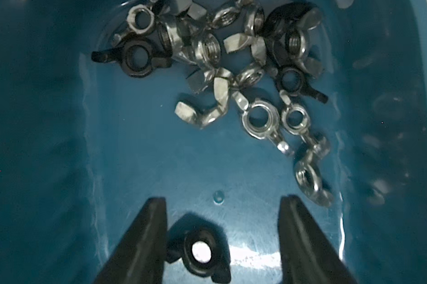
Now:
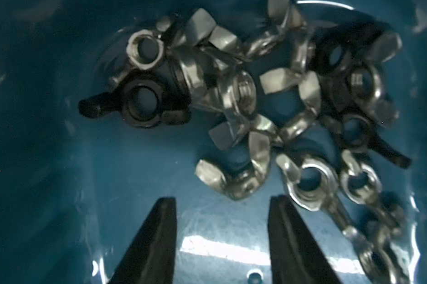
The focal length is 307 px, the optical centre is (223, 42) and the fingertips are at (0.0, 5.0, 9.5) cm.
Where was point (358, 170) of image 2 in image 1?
[294, 109]
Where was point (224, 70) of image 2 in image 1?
[196, 31]
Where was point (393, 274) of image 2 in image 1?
[316, 184]
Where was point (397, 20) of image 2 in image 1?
[319, 0]
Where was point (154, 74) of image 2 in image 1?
[146, 38]
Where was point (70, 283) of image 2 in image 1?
[74, 196]
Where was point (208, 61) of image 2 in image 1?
[186, 27]
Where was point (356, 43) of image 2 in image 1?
[291, 16]
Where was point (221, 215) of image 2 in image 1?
[193, 144]
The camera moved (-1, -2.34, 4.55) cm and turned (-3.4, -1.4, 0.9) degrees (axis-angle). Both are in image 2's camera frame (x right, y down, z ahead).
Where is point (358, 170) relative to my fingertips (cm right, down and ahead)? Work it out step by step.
Same point in image 1: (294, 109)
Lens distortion: small
With the camera's turn undone = (294, 109) rotated by (3.4, 1.4, -0.9) degrees = (302, 89)
Shift in y = 89 - 170 = -81 px
Pixels from centre = 89 - 42 = 47 px
Depth = (focal length × move down - pixels from centre × move ahead) / shift = (307 × (-2.34) - 47 × 4.55) / (-81) = (-718.38 - 213.85) / (-81) = -932.23 / (-81) = 11.5 cm
Right of the camera ≈ 5.1 cm
Down from the camera ≈ 4.5 cm
From the fingertips = (right, down, depth) - fingertips = (5.1, 4.5, 11.5) - (0.0, 5.0, 9.5) = (5.1, -0.5, 2.0) cm
Is that point where the fingertips would close? no
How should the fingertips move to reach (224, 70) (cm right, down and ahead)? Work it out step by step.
Same point in image 1: (196, 31)
Lens distortion: small
With the camera's turn undone = (196, 31) rotated by (3.4, 1.4, -0.9) degrees = (203, 13)
Shift in y = 13 - 70 = -57 px
Pixels from centre = 13 - 42 = -29 px
Depth = (focal length × move down - pixels from centre × move ahead) / shift = (307 × (-2.34) - (-29) × 4.55) / (-57) = (-718.38 - (-131.95)) / (-57) = -586.43 / (-57) = 10.3 cm
Right of the camera = (x - centre x) × depth / focal length = (224 - 223) × 10.3 / 307 = 0.0 cm
Down from the camera = (y - centre y) × depth / focal length = (70 - 42) × 10.3 / 307 = 0.9 cm
From the fingertips = (right, down, depth) - fingertips = (0.0, 0.9, 10.3) - (0.0, 5.0, 9.5) = (0.0, -4.1, 0.8) cm
Is that point where the fingertips would close? no
